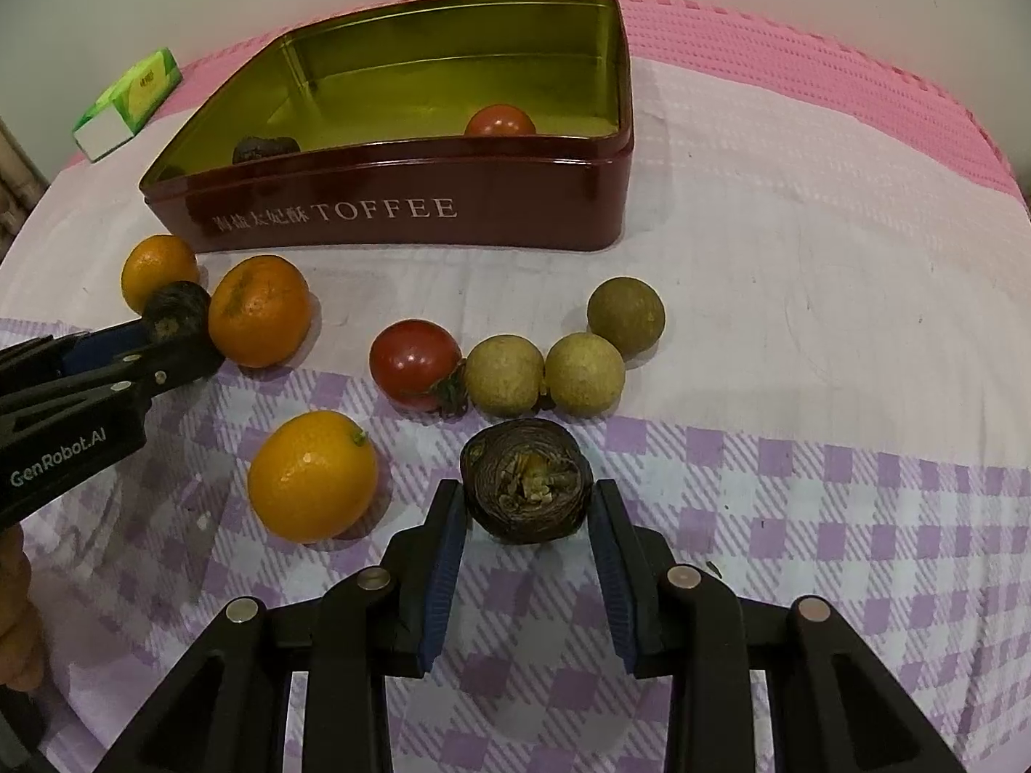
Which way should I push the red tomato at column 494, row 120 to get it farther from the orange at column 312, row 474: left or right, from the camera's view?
Right.

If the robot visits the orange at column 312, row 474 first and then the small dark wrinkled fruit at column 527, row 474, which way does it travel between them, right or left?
Right.

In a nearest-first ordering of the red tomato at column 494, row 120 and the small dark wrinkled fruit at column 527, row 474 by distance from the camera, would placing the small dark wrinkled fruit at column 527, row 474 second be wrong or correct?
Wrong.

